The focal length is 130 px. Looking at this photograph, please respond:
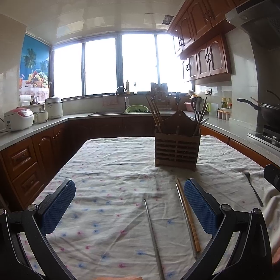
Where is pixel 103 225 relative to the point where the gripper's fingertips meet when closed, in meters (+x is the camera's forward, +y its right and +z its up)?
(0.079, -0.055, -0.128)

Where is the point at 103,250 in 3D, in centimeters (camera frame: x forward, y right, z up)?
(15.4, -5.4, -18.1)

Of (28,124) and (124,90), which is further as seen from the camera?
(124,90)

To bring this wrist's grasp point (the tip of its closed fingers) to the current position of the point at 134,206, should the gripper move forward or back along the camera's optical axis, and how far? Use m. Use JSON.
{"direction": "forward", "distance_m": 0.135}

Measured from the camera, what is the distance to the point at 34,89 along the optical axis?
4.900 feet

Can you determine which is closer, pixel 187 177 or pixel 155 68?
pixel 187 177

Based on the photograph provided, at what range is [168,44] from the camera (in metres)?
1.96

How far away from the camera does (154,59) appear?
2048 mm

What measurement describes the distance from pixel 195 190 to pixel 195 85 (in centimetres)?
248.7

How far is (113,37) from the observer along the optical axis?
72.23 inches

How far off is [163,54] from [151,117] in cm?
140.4

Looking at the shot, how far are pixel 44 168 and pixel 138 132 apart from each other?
1.13 metres

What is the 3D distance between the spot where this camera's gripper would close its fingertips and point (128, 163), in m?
0.34

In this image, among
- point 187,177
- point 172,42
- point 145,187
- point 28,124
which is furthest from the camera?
point 172,42

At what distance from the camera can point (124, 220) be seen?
225mm

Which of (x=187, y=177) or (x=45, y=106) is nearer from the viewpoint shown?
(x=187, y=177)

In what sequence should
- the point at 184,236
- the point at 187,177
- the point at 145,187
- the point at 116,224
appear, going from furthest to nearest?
the point at 187,177 > the point at 145,187 > the point at 116,224 > the point at 184,236

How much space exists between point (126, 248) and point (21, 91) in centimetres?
210.6

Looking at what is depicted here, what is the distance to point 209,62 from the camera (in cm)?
115.2

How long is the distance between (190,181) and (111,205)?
0.732 feet

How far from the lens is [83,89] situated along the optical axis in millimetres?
2101

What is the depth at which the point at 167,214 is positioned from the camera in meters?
0.24

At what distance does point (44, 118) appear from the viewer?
4.095 ft

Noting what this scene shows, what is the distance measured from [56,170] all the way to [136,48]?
7.526 ft

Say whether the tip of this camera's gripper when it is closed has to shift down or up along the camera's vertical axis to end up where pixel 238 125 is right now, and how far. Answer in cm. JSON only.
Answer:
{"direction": "up", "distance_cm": 16.5}

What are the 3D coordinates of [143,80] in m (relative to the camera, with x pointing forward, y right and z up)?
(2.139, 0.080, 1.034)

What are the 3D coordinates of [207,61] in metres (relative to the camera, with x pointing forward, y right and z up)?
(1.162, 0.783, 0.870)
